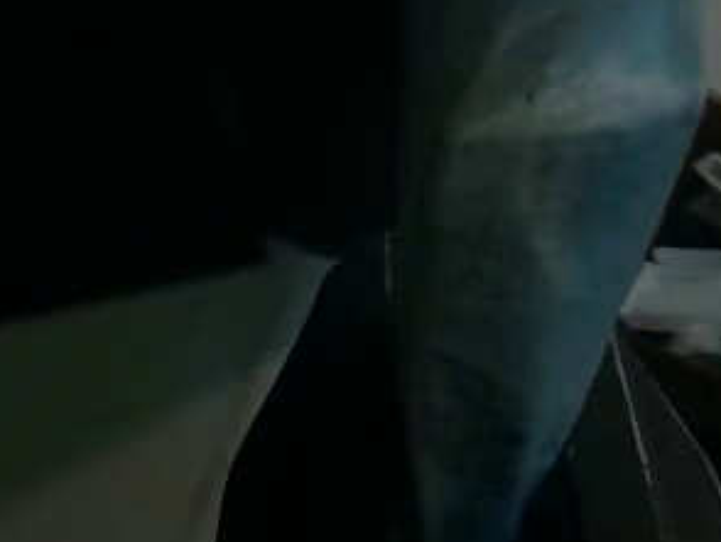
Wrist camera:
(1) The spot at pixel (40, 327) is how far from the camera?
1. 439 millimetres
2. 956 millimetres
Solution: 2
(2) Let me know the depth of the spot at pixel (204, 295).
1. 961 millimetres
2. 1648 millimetres
Solution: 1
(3) Depth of the spot at pixel (472, 415) from the viewer?
1. 15 millimetres
2. 63 millimetres
3. 131 millimetres
4. 31 millimetres
Solution: 2
(4) What is the depth value of the spot at pixel (74, 427)?
1. 512 millimetres
2. 888 millimetres
Solution: 2
(5) In terms of distance to the camera, which is greater: the spot at pixel (690, 234) or the spot at pixel (450, 503)?
1. the spot at pixel (450, 503)
2. the spot at pixel (690, 234)
Solution: 2
(6) Give me the depth of the spot at pixel (126, 452).
1. 870 millimetres
2. 1806 millimetres
Solution: 1
